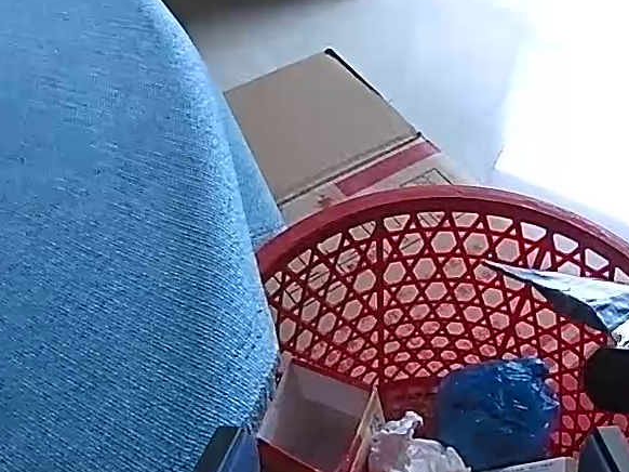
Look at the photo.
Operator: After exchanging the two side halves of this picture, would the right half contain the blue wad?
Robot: No
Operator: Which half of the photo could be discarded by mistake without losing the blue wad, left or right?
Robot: Left
